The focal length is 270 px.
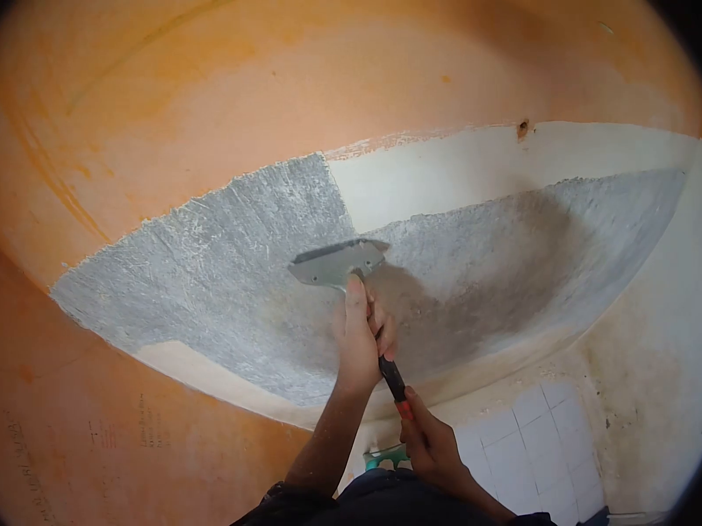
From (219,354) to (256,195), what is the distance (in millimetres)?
364

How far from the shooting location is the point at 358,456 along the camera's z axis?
4.901ft

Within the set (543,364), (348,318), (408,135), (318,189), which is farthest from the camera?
(543,364)

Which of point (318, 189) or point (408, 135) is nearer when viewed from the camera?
point (408, 135)

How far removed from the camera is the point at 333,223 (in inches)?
11.09

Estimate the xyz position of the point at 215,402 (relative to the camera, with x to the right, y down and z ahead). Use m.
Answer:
(-0.406, 0.424, 0.663)

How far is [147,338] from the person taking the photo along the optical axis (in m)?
0.37

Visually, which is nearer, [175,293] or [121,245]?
[121,245]

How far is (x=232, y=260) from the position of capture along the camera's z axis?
0.29 metres

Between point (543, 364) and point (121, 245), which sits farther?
point (543, 364)

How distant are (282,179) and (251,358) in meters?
0.39

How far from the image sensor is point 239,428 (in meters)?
0.72

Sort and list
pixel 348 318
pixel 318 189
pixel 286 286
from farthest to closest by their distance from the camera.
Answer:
1. pixel 286 286
2. pixel 348 318
3. pixel 318 189

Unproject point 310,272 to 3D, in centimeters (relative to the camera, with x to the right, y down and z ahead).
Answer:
(-4.5, 1.0, 29.9)

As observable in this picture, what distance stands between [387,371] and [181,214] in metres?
0.28

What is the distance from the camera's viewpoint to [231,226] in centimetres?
25.2

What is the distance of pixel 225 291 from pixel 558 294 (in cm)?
83.2

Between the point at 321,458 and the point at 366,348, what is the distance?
17.9 centimetres

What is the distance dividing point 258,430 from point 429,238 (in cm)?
89.3

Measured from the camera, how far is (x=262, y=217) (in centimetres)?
25.4

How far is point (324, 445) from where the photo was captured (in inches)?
11.39

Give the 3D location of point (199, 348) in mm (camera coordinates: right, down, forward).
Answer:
(-276, 156, 421)

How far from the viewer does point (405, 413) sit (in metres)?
0.30
